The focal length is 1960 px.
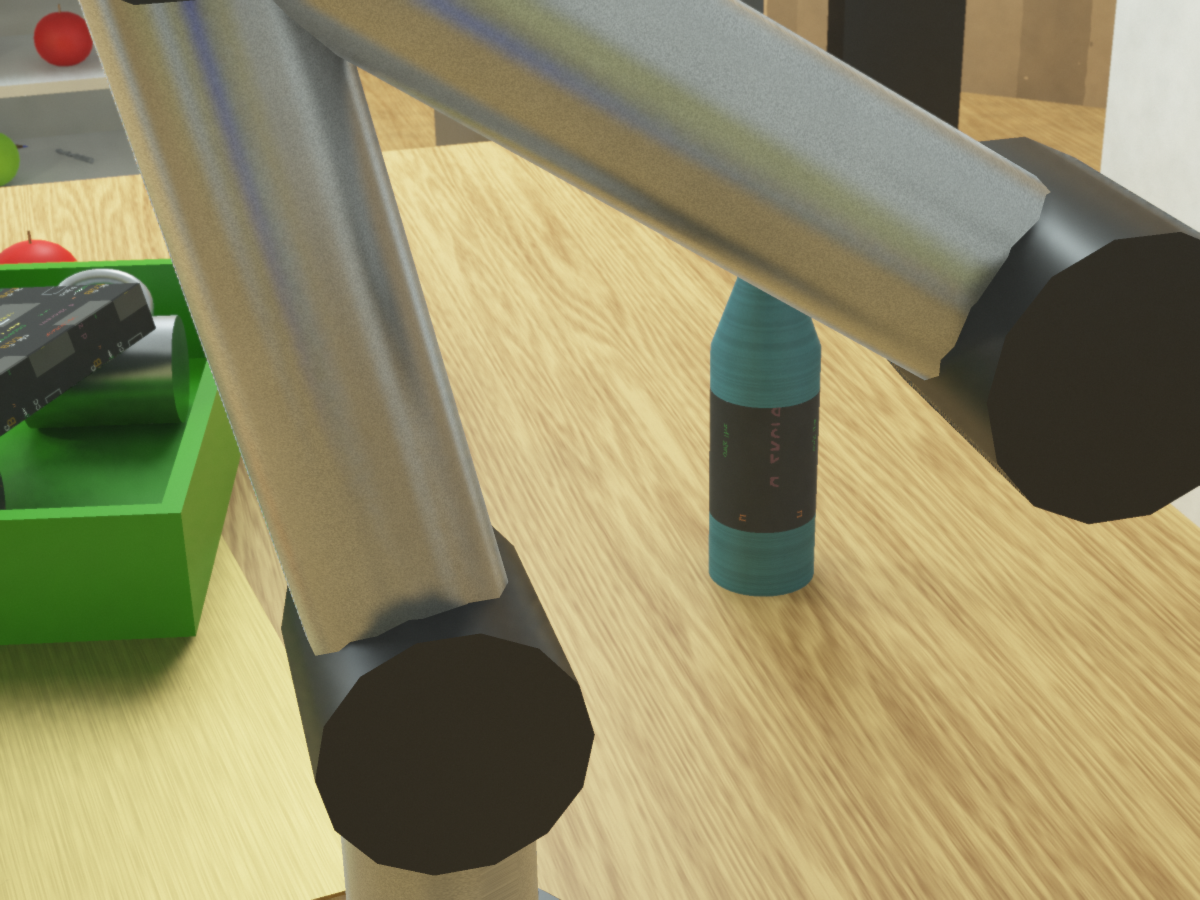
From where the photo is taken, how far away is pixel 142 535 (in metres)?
1.028

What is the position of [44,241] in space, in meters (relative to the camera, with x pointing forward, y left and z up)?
(1.463, 0.415, 0.156)

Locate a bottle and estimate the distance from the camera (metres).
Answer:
[763, 445], 1.049 metres

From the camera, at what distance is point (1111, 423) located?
0.596 m

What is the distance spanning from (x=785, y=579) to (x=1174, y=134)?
55.25 inches

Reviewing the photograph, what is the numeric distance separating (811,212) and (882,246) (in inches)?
0.96

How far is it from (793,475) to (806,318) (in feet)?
0.284

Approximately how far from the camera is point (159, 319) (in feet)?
4.194

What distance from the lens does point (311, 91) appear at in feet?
1.886

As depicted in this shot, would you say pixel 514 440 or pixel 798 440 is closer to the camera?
pixel 798 440

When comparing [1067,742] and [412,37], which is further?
[1067,742]

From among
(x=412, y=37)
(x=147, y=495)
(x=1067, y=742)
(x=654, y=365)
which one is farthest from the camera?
(x=654, y=365)

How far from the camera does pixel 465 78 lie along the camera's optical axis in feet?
1.850

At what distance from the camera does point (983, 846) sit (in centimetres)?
88.1

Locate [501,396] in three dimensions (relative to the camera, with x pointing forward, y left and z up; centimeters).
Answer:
(134.5, 6.8, 3.7)

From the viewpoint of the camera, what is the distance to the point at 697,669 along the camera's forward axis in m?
1.021

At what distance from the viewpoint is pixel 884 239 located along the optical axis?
585mm

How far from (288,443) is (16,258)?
0.896 m
